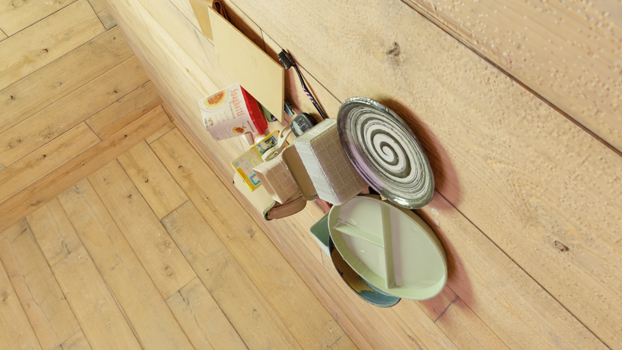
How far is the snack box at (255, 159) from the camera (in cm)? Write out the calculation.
Opposite edges: (233, 168), (279, 131)
Real size across the line of sight ≈ 14.3 cm
Apparent size = √((279 - 233)² + (168 - 131)²) = 59 px
Focal length ≈ 450 px
Depth = focal length · real size / apparent size = 450 · 14.3 / 59 = 109.1 cm
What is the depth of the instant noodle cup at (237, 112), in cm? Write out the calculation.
Opposite edges: (206, 128), (258, 103)
Real size across the line of sight ≈ 12.9 cm
Apparent size = √((258 - 206)² + (128 - 103)²) = 58 px
Depth = focal length · real size / apparent size = 450 · 12.9 / 58 = 100.1 cm
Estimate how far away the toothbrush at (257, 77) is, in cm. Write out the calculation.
Opposite edges: (243, 34), (282, 120)
Real size across the line of sight ≈ 19.5 cm
Apparent size = √((282 - 243)² + (120 - 34)²) = 94 px
Depth = focal length · real size / apparent size = 450 · 19.5 / 94 = 93.4 cm
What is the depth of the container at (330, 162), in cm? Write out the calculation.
Opposite edges: (312, 127), (349, 200)
Real size across the line of sight ≈ 13.3 cm
Apparent size = √((349 - 312)² + (200 - 127)²) = 82 px
Depth = focal length · real size / apparent size = 450 · 13.3 / 82 = 73.0 cm
